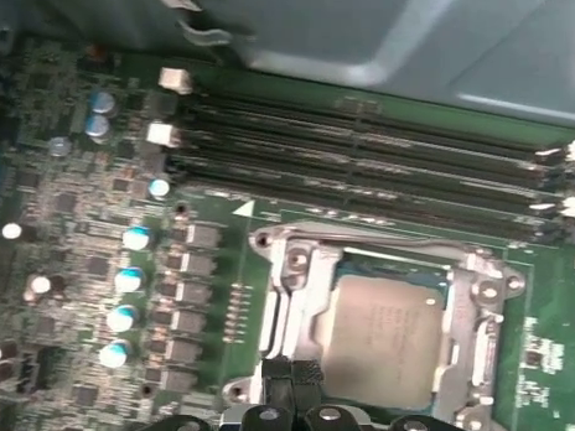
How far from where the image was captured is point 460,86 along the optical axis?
17.7 cm

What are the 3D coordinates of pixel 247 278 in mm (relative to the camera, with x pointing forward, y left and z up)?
(183, 15, -23)

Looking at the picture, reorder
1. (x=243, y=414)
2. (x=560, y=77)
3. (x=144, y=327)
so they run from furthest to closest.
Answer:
(x=144, y=327), (x=560, y=77), (x=243, y=414)

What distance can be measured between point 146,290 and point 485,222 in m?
0.13

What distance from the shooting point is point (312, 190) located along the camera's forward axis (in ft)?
0.61

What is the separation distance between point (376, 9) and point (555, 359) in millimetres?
144

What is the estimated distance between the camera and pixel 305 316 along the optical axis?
177mm

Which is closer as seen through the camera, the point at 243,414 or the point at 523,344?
the point at 243,414

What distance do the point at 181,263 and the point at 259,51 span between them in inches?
3.31

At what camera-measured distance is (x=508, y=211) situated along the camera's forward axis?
0.19m

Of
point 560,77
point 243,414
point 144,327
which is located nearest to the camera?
point 243,414

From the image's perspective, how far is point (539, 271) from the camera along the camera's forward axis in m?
0.19

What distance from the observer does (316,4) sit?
0.465 feet

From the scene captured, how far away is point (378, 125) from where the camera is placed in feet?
0.62

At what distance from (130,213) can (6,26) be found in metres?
0.07

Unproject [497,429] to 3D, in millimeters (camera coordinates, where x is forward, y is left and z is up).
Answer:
(184, -76, -77)

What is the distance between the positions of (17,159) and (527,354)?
0.674 ft

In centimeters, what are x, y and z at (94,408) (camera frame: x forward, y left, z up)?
(17.6, 7.0, -7.0)

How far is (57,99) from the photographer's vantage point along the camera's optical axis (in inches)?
7.21

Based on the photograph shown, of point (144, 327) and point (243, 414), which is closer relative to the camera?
point (243, 414)

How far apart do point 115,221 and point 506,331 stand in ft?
0.50

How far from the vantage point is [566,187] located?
0.18 metres
